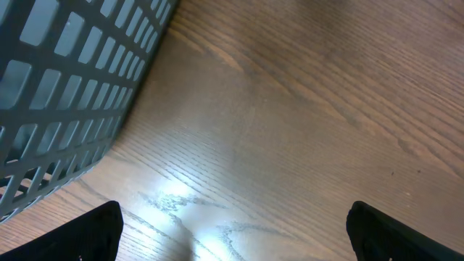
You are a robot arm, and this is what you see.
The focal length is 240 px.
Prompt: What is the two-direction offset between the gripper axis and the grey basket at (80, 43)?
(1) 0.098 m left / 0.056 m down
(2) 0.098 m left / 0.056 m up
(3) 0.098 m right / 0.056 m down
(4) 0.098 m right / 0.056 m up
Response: 2

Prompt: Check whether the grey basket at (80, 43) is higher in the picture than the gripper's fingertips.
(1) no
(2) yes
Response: 2

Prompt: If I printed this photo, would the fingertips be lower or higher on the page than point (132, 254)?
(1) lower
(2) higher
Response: 2

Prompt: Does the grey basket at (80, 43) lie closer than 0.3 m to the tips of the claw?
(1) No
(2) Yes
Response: 2

